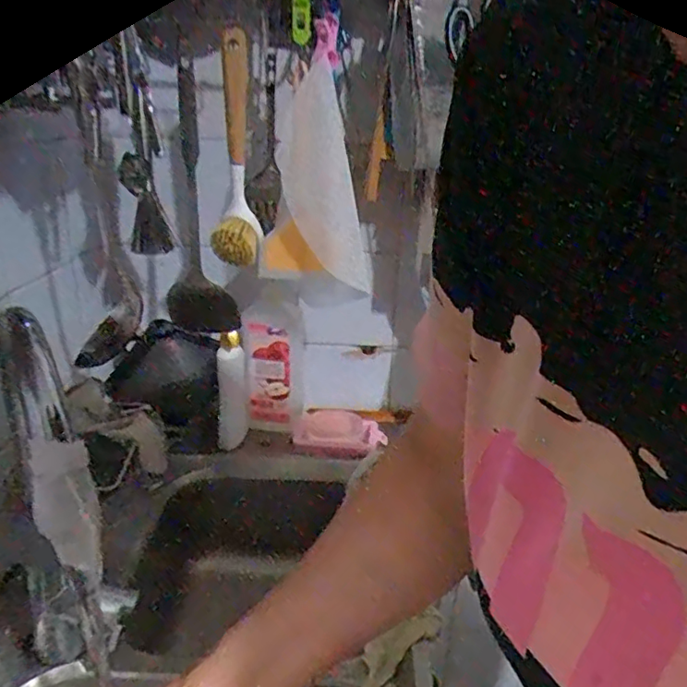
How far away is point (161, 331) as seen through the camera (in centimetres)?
79.7

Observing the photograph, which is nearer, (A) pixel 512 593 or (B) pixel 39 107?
(A) pixel 512 593

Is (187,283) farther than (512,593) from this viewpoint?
Yes

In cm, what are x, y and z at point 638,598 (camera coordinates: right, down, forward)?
(9.9, 8.6, 19.7)

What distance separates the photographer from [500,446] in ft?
0.86

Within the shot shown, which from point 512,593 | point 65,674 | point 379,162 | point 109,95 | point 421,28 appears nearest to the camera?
point 512,593

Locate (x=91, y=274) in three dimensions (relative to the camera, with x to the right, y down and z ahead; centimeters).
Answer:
(-37.4, -10.2, 87.1)

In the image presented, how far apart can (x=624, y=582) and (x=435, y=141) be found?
0.64 m

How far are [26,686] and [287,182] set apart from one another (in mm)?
576

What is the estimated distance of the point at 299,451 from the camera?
3.004 feet

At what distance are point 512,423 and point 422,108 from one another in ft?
1.88

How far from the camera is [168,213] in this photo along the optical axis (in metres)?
0.79

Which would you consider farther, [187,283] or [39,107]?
[187,283]

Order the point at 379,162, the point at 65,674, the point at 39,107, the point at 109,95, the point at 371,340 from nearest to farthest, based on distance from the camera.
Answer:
1. the point at 39,107
2. the point at 65,674
3. the point at 109,95
4. the point at 379,162
5. the point at 371,340

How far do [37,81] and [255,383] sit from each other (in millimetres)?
531

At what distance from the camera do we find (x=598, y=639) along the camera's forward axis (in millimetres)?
208

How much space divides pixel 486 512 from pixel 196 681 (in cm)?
26.4

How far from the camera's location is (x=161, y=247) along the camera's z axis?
77.6cm

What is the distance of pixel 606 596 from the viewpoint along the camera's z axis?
0.21 metres

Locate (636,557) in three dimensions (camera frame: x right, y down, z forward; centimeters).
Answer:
(9.9, 7.2, 19.7)

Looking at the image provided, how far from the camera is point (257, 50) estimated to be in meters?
0.76

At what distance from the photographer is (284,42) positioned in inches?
30.93

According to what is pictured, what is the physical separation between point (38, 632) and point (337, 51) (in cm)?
67.3
